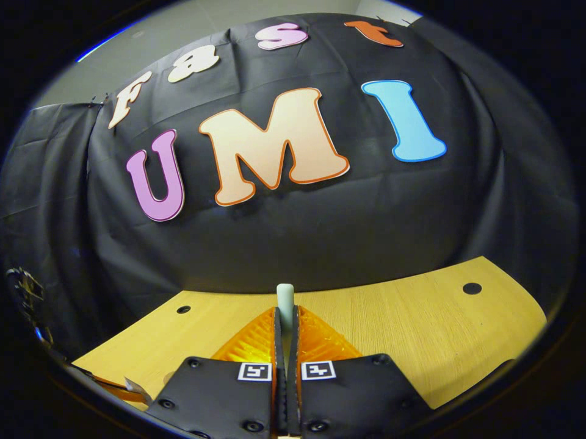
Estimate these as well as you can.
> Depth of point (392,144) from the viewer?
0.407 m
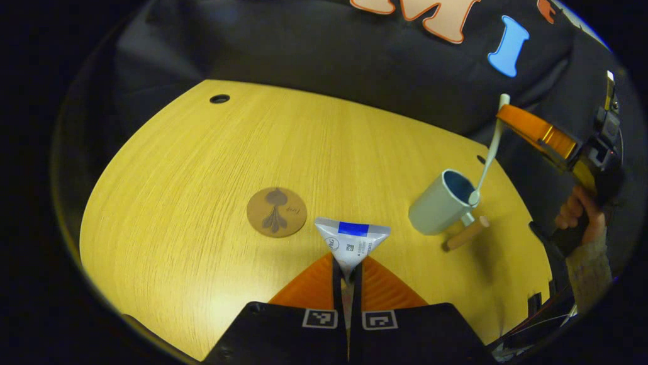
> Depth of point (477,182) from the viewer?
0.422 m
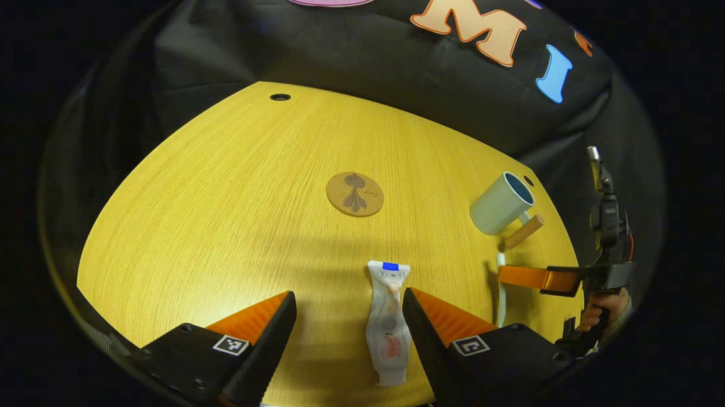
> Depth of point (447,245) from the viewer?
0.276 m
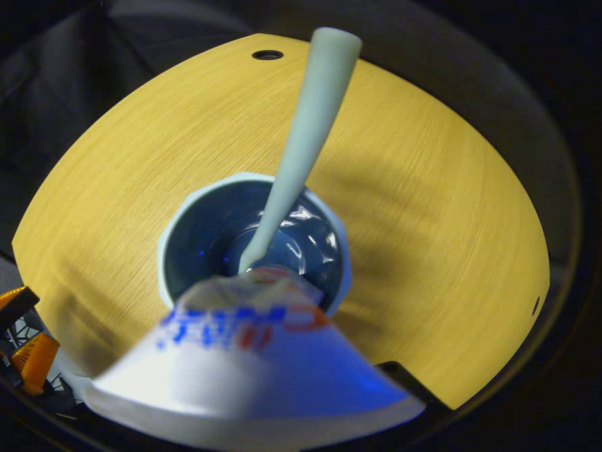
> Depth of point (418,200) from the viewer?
0.214 m
